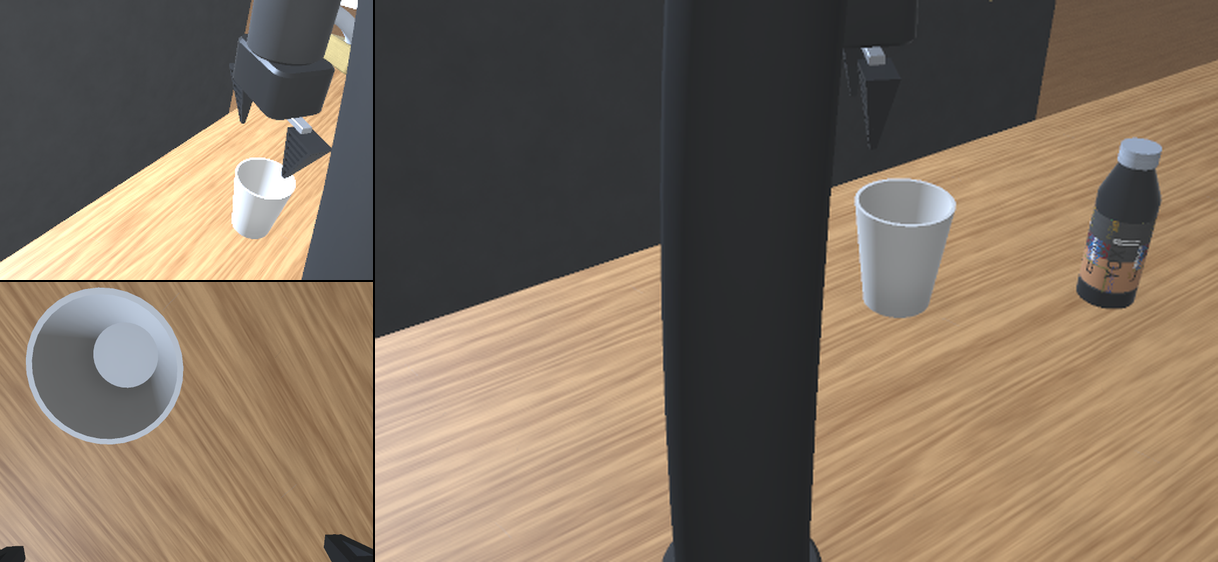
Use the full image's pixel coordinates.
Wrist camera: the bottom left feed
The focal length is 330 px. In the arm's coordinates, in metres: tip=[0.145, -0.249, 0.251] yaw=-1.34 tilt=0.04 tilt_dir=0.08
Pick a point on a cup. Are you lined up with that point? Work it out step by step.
Cup: at (104, 365)
Spot straight below the gripper: (169, 408)
Offset right in the picture: about -0.048 m
Offset up in the picture: about 0.035 m
Picture right, in the arm's axes = (cos(yaw), sin(yaw)) = (cos(-1.34), sin(-1.34)) = (0.229, -0.973)
Picture up, in the arm's axes = (-sin(yaw), cos(yaw)) = (0.973, 0.229)
Move = offset right * picture right + offset up * picture up = -0.048 * (0.229, -0.973) + 0.035 * (0.973, 0.229) = (0.023, 0.055) m
Target = tip + move = (0.145, -0.249) + (0.023, 0.055) = (0.168, -0.194) m
Distance to move = sqrt(0.023^2 + 0.055^2) = 0.060 m
Lined up (within 0.02 m)? 0.060 >= 0.02, so no
